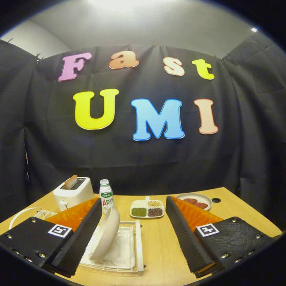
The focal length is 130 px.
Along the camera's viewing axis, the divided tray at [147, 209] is 49.8 cm out.
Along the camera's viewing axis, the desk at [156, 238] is 31.7 cm out.
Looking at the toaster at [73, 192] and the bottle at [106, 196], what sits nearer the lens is the toaster.
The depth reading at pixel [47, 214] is 34.7 cm.
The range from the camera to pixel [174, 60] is 87.9 cm.
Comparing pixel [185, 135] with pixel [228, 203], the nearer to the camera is pixel [228, 203].
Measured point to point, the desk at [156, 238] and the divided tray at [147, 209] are 18.6 cm apart.
